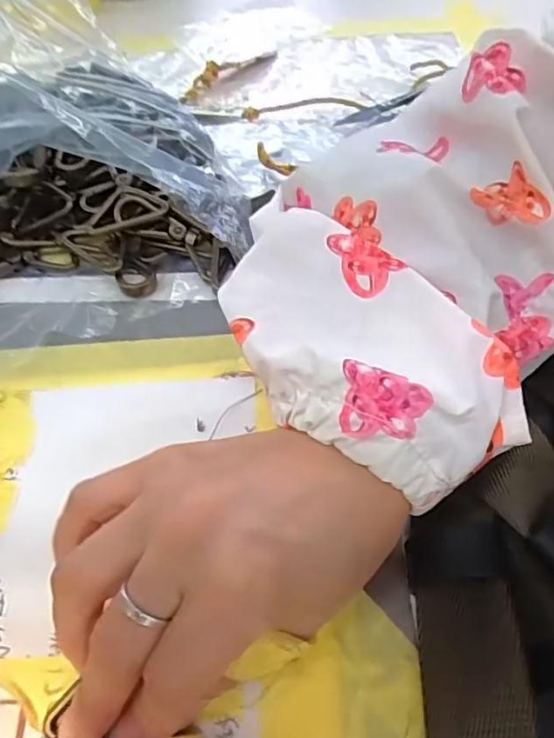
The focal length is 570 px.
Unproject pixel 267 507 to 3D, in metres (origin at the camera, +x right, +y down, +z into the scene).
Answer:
(-0.002, 0.038, 0.153)

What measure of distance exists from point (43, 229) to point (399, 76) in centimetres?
26.8

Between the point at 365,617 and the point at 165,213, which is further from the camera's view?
the point at 165,213

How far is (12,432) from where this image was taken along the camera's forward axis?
0.261 metres

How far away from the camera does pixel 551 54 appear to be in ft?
0.681

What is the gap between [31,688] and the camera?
19.3 centimetres

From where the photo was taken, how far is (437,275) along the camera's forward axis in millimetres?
197

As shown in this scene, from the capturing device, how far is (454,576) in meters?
0.176

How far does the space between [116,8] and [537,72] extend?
43.4 cm

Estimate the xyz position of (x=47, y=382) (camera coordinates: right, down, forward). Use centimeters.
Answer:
(-10.3, 0.8, 27.4)

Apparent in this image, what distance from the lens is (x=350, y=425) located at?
0.558 feet

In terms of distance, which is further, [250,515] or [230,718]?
[230,718]

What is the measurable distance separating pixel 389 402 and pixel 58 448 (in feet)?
0.513

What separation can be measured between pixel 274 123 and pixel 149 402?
0.217m

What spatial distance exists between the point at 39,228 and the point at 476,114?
233 millimetres

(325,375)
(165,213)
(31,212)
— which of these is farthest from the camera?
(31,212)

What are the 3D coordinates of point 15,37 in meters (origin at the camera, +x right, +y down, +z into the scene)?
(-0.150, -0.191, 0.378)

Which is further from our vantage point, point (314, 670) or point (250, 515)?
point (314, 670)

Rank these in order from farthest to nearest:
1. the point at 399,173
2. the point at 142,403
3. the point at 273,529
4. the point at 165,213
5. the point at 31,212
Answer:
the point at 31,212 > the point at 165,213 > the point at 142,403 > the point at 399,173 > the point at 273,529

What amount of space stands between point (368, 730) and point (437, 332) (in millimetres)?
129

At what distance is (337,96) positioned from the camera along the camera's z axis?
40.3 cm

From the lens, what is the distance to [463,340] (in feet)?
0.573

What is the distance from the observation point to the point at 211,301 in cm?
29.0
